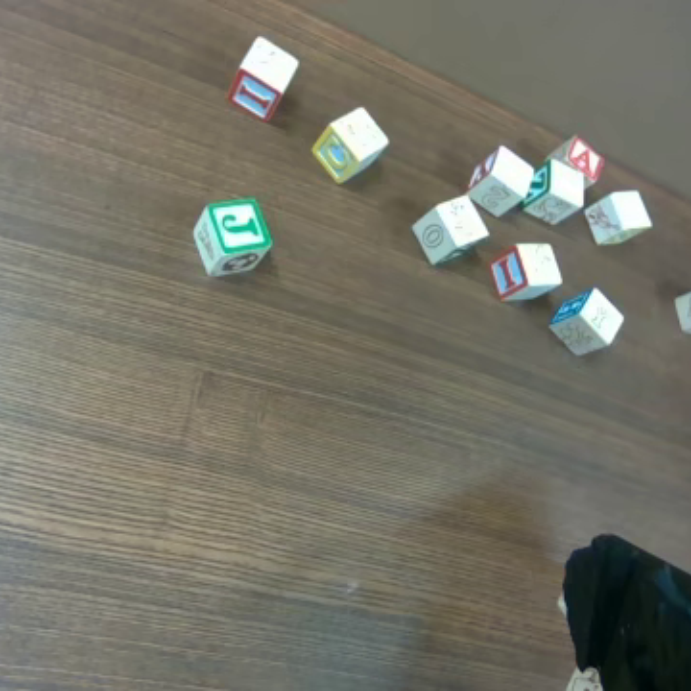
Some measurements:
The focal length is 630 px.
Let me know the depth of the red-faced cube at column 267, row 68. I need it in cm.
around 37.2 cm
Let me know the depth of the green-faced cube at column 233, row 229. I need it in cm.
around 32.9 cm
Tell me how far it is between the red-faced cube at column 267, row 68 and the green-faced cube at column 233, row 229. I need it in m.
around 0.115 m
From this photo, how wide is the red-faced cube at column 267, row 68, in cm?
around 2.8 cm
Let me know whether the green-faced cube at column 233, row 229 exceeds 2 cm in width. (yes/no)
yes
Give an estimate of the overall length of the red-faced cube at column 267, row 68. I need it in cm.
around 4.0 cm
